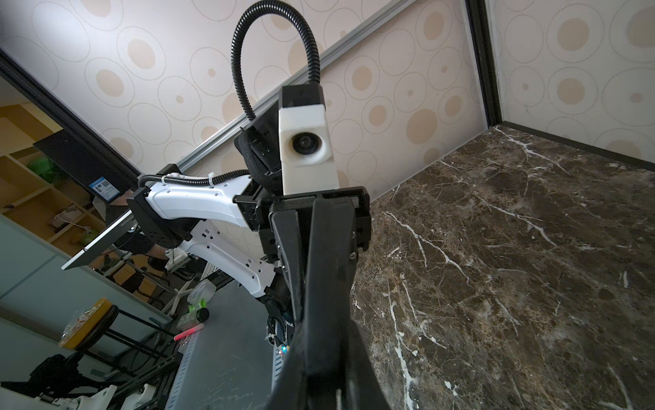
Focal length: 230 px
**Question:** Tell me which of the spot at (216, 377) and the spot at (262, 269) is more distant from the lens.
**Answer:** the spot at (216, 377)

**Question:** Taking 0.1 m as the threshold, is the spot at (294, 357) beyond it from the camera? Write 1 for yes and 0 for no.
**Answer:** 0

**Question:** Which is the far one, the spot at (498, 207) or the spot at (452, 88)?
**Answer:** the spot at (452, 88)

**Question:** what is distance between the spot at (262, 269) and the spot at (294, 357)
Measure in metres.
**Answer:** 0.465 m

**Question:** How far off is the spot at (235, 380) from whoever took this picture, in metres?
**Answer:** 0.570 m

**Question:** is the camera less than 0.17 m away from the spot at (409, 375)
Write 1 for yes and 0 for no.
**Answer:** 0

